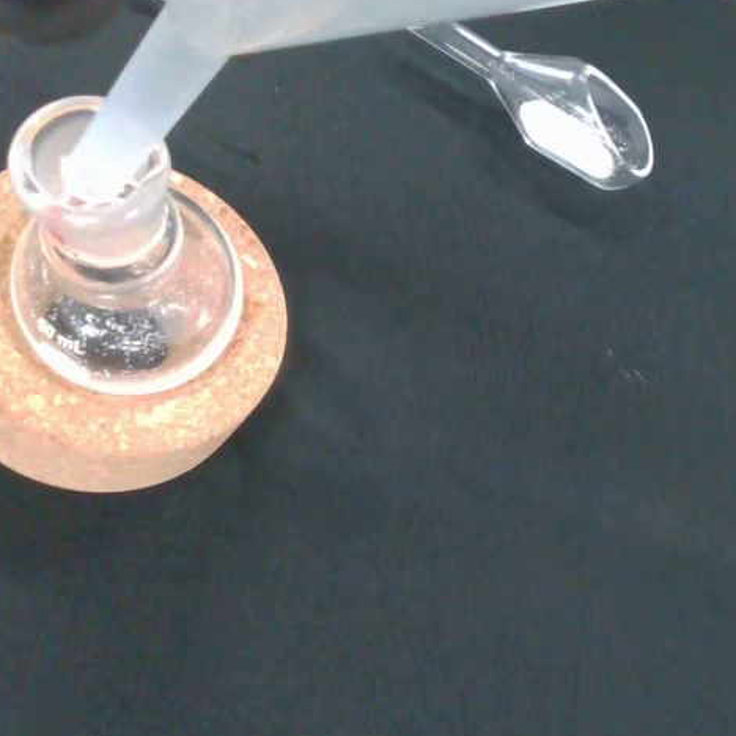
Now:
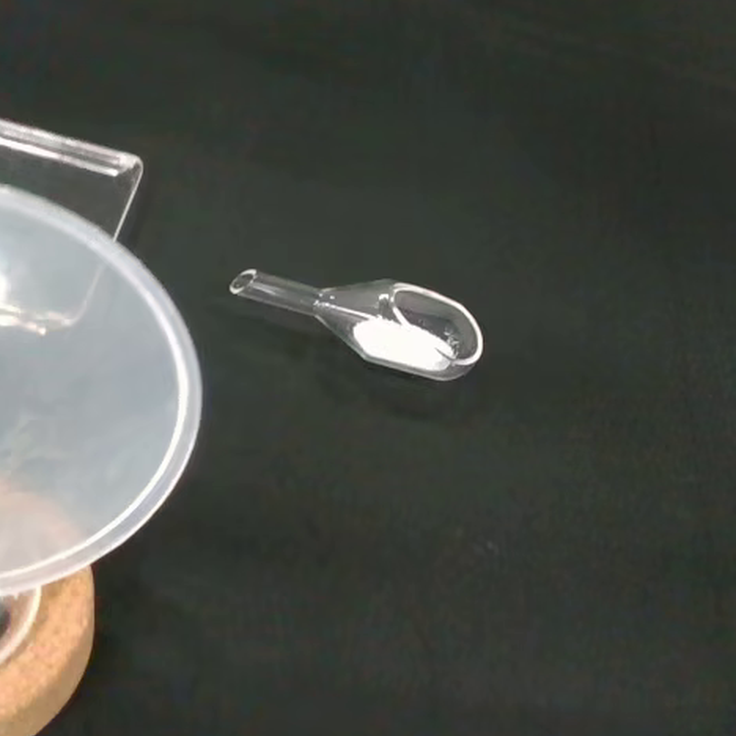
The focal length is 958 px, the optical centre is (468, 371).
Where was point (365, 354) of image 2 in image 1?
[529, 139]
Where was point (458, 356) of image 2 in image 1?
[625, 164]
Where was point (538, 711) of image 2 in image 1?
[671, 549]
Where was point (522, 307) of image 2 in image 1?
[677, 131]
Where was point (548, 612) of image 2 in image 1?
[684, 453]
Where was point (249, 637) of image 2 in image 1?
[403, 413]
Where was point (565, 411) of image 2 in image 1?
[710, 252]
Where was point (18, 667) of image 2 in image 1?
[203, 388]
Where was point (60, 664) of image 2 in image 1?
[247, 394]
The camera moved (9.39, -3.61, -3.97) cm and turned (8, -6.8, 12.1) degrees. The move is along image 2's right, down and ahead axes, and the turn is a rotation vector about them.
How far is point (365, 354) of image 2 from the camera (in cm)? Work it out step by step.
In image 1: (529, 139)
Lens distortion: small
Corrected for the turn = (529, 139) rotated by (-8, 6.8, -12.1) degrees = (605, 255)
Parallax in x = 605 - 365 = 240 px
Pixels from centre = 605 - 468 = 137 px
Depth = (focal length × move right - pixels from centre × move ahead) / parallax = (958 × 9.39 - 137 × (-3.97)) / 240 = (8995.62 - (-543.89)) / 240 = 9539.51 / 240 = 39.7 cm
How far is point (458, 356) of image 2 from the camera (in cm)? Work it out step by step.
In image 1: (625, 164)
Lens distortion: small
Corrected for the turn = (625, 164) rotated by (-8, 6.8, -12.1) degrees = (705, 257)
Parallax in x = 705 - 458 = 247 px
Pixels from centre = 705 - 468 = 237 px
Depth = (focal length × move right - pixels from centre × move ahead) / parallax = (958 × 9.39 - 237 × (-3.97)) / 247 = (8995.62 - (-940.89)) / 247 = 9936.51 / 247 = 40.2 cm
